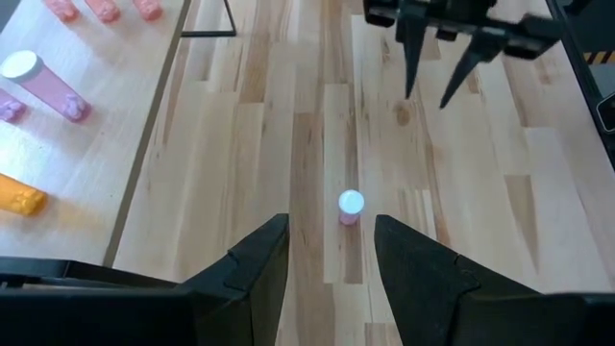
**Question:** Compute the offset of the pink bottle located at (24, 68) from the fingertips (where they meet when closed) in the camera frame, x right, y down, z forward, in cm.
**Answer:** [-30.7, -13.0, 21.2]

